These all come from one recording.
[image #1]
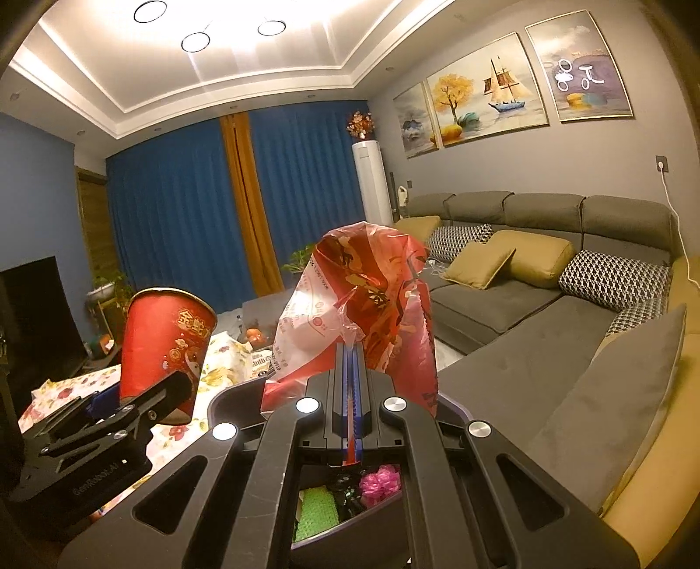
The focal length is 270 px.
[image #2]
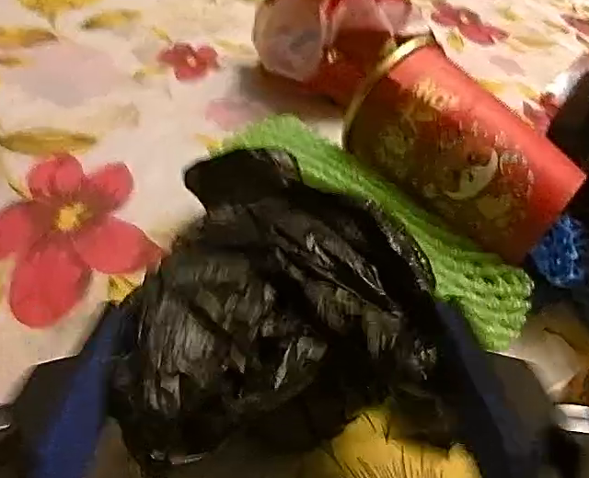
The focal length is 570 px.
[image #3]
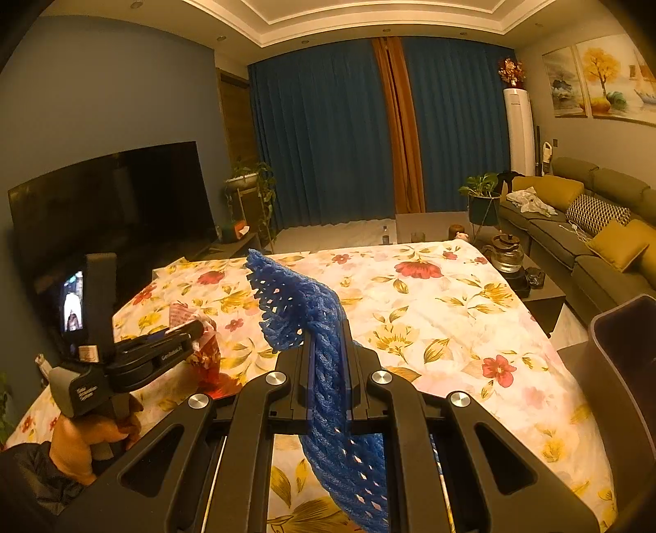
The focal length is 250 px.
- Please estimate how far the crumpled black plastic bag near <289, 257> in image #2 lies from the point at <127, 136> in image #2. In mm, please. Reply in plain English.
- Roughly 152 mm.
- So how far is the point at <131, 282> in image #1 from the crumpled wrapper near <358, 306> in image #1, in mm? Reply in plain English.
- It comes to 3656 mm.
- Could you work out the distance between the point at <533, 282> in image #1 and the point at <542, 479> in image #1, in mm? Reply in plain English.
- ~1621 mm
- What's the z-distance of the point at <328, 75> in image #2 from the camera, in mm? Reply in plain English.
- Estimated at 264 mm.
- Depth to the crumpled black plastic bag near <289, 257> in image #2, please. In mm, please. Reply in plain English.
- Approximately 128 mm.
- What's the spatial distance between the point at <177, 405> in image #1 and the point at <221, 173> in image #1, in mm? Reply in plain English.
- It's about 3394 mm.
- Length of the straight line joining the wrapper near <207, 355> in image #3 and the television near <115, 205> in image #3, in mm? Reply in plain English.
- ~1279 mm
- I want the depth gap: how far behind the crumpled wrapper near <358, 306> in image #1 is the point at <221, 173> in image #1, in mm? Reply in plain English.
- Around 2680 mm deeper.
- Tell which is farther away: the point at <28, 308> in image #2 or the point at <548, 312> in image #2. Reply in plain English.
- The point at <548, 312> in image #2.
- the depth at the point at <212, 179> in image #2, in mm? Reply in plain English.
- Somewhere near 184 mm.
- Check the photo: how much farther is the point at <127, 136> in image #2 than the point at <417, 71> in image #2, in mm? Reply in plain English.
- 48 mm farther.
